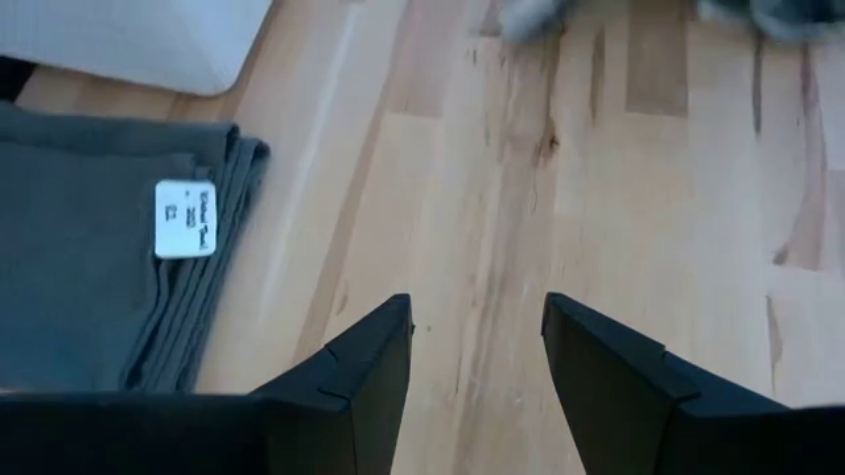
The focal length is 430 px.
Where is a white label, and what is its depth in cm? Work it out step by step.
Location: (186, 198)
Edges: (186, 181), (186, 257)
Size in the image = 257 − 181 = 76 px
Physical size ≈ 5.1 cm
Depth = focal length × physical size / size in the image = 430 × 5.1 / 76 = 28.9 cm
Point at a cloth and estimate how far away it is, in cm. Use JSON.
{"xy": [107, 308], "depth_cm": 26.4}
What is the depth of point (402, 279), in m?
0.28
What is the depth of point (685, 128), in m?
0.31
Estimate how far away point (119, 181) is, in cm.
29.3
